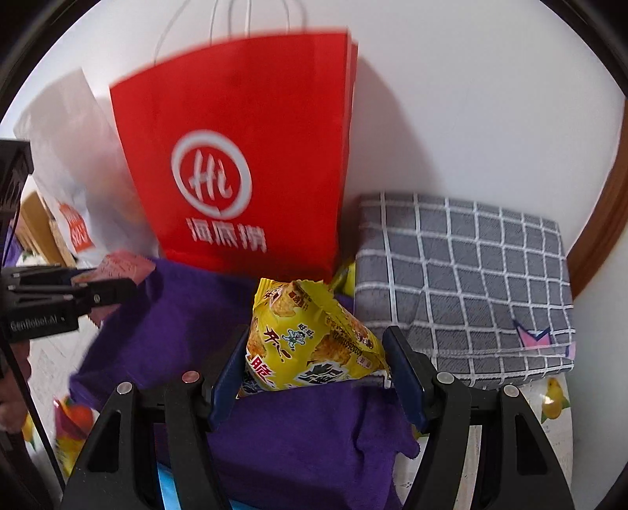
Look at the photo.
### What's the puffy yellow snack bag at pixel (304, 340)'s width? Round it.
4 centimeters

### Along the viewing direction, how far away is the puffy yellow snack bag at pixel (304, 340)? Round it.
8 centimeters

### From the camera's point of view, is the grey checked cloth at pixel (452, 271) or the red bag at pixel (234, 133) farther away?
The grey checked cloth

